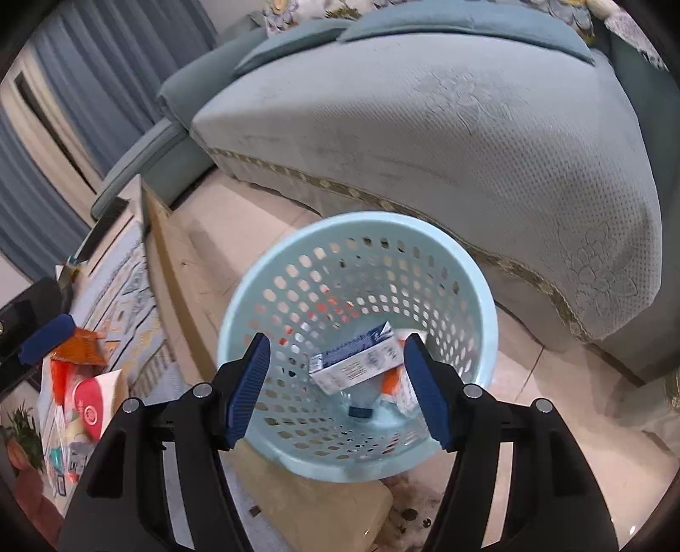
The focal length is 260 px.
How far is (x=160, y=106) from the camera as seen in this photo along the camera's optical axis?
3.283 feet

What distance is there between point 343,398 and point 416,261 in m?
0.25

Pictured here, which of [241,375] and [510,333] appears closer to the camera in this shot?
[241,375]

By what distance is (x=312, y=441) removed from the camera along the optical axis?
0.758 feet

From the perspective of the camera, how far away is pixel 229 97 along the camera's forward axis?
2.251 ft

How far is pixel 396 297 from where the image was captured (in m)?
0.38

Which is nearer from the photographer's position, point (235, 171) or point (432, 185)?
point (432, 185)

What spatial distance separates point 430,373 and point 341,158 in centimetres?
44.3

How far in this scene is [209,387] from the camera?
73 millimetres

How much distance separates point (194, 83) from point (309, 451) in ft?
4.66

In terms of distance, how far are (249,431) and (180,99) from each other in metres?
1.37

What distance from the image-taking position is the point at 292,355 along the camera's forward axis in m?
0.35

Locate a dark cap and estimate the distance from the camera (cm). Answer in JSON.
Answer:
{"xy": [361, 412], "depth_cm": 37.0}

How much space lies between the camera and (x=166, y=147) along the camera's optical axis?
106.6cm

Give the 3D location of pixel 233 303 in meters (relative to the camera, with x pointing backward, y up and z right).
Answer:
(-0.280, -0.031, -0.119)

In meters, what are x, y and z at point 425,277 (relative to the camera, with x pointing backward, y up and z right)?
(-0.300, -0.002, 0.102)

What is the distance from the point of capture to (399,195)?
1.406 ft

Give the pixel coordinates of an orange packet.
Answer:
(81, 348)

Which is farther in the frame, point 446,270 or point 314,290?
point 314,290
